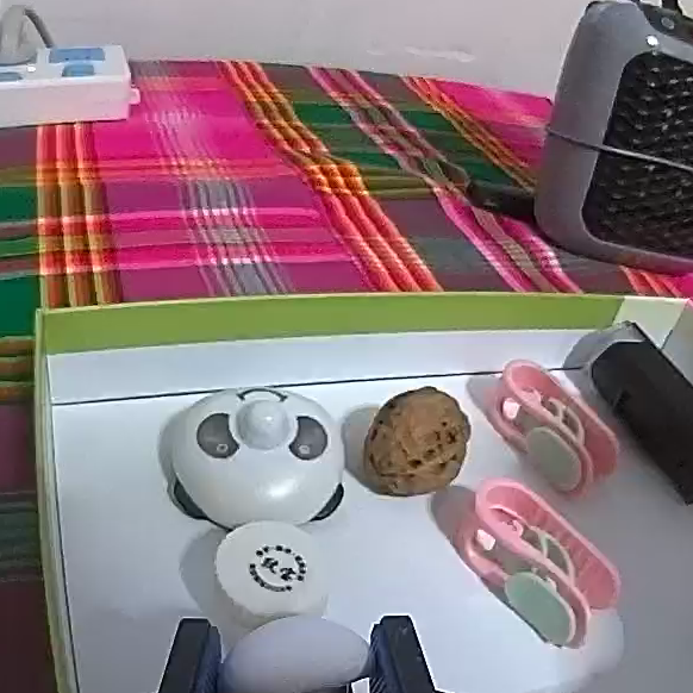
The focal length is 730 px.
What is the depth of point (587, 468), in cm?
21.0
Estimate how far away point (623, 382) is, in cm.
23.6
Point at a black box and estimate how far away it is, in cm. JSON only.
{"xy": [663, 419], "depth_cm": 22.4}
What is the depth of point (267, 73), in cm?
46.7
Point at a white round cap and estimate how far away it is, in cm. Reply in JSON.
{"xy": [276, 568], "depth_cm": 16.1}
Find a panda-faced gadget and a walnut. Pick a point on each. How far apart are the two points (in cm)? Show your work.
Panda-faced gadget: at (255, 457), depth: about 18.6 cm
Walnut: at (416, 439), depth: about 19.1 cm
Difference in the image plane: about 4.2 cm
Depth difference = 19.1 - 18.6 = 0.5 cm
Total distance = sqrt(difference in the image plane^2 + depth difference^2) = sqrt(4.2^2 + 0.5^2) = 4.2 cm
